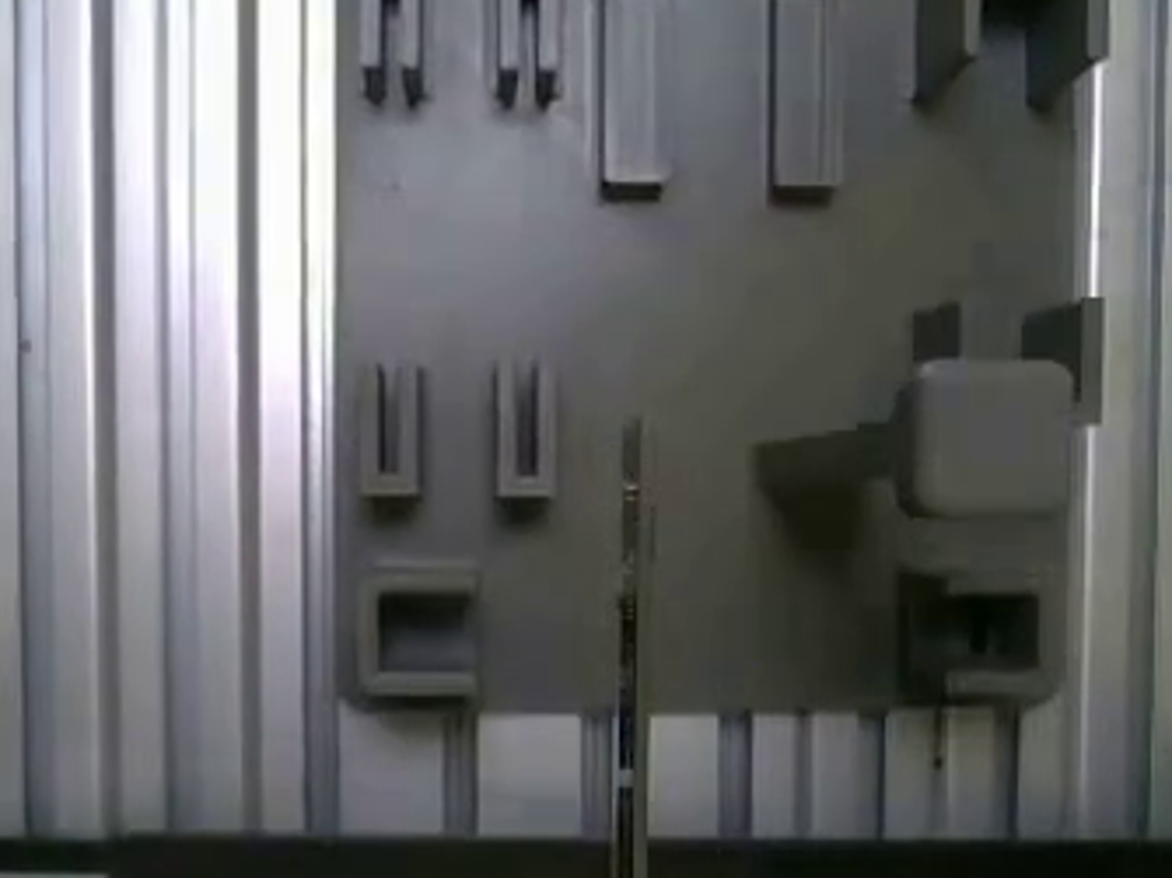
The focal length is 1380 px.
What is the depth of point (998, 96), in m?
0.384
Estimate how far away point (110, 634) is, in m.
0.383
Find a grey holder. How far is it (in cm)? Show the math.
Position in the image: (711, 183)
Edge pixels: (337, 314), (1096, 323)
Span in pixels = sqrt((1096 - 337)^2 + (323 - 314)^2) = 759 px
Actual span: about 20.0 cm
Depth = focal length * actual span / span in pixels = 1380 * 20.0 / 759 = 36.4 cm
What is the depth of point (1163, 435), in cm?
39.9
